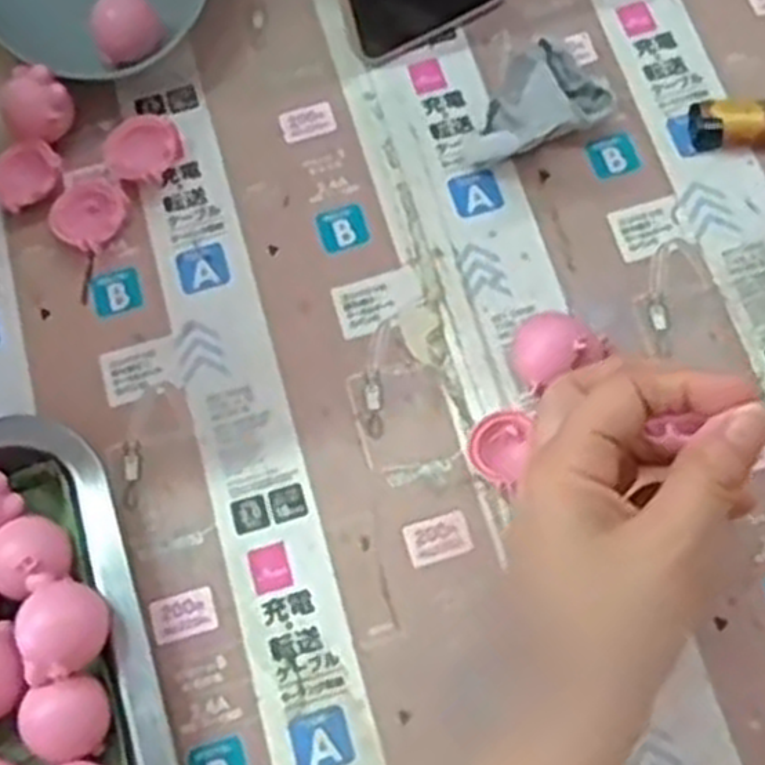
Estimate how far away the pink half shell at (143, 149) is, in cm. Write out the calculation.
Opposite edges: (102, 149), (184, 149)
Physical size ≈ 3.5 cm
Size in the image = 184 − 102 = 82 px
Focal length ≈ 1050 px
Distance from the camera = focal length × physical size / size in the image = 1050 × 3.5 / 82 = 44.8 cm
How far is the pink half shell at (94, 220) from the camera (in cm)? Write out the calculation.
Opposite edges: (47, 216), (128, 216)
Physical size ≈ 3.4 cm
Size in the image = 128 − 47 = 81 px
Distance from the camera = focal length × physical size / size in the image = 1050 × 3.4 / 81 = 44.1 cm
